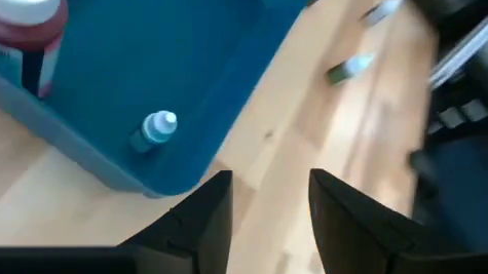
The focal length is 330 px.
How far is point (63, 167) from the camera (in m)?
0.19
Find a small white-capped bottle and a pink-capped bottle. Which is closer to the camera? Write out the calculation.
Small white-capped bottle: pixel (155, 130), depth ≈ 18.7 cm
Pink-capped bottle: pixel (13, 0), depth ≈ 11.3 cm
Compare the depths: 11.3 < 18.7
Closer to the camera: pink-capped bottle
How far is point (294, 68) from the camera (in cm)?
33.5
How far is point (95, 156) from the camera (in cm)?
15.5
